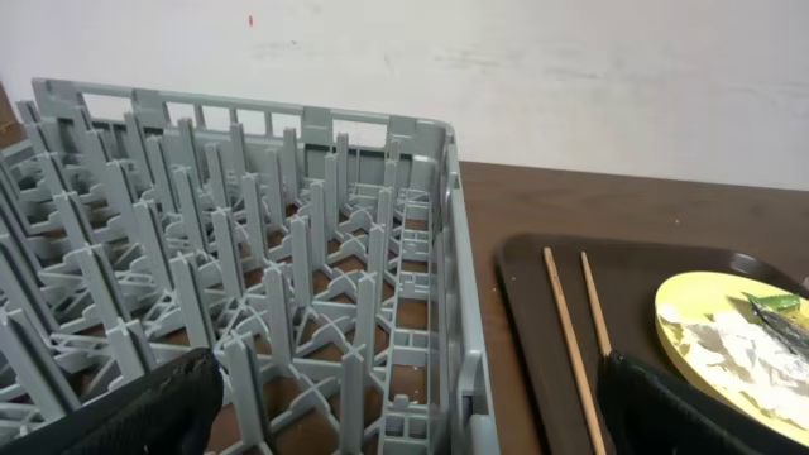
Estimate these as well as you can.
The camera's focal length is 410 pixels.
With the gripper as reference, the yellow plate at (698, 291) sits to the right.
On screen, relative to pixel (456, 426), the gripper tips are higher.
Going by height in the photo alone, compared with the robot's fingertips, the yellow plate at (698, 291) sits higher.
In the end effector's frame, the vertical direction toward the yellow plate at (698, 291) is down.
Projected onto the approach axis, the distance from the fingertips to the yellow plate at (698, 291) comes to 24.4 centimeters.
